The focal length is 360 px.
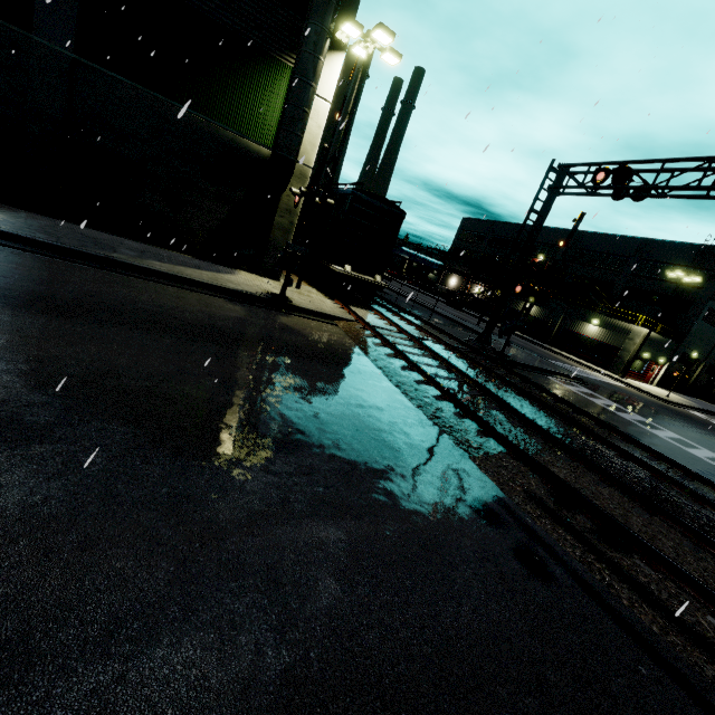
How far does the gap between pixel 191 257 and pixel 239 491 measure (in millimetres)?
13030

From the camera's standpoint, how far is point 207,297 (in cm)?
1062

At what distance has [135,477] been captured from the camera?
3.55m

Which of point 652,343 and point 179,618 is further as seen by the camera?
point 652,343

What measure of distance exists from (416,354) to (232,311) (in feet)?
20.1

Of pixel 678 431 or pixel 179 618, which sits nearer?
pixel 179 618

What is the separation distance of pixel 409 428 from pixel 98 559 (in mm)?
5139

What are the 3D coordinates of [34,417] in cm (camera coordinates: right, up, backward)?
(-346, -64, -382)

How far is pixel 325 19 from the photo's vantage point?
39.6 feet

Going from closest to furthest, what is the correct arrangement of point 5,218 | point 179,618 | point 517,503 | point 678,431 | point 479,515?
point 179,618
point 479,515
point 517,503
point 5,218
point 678,431

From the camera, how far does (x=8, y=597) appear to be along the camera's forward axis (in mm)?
2305

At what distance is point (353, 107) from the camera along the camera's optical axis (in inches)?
556

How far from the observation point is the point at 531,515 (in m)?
5.45

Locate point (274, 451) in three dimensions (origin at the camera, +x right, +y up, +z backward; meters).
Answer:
(-1.10, -1.25, -4.72)

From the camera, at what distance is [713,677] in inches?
144

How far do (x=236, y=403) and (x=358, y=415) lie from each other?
2231 millimetres

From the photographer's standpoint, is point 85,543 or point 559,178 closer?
point 85,543

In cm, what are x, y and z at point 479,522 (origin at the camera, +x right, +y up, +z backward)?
(166, -223, -484)

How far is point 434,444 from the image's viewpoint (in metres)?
6.64

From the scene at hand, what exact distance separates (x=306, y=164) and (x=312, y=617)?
51.4 feet

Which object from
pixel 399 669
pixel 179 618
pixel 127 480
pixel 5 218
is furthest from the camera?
pixel 5 218

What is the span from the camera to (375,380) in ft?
29.2

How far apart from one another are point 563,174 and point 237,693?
20.0 metres
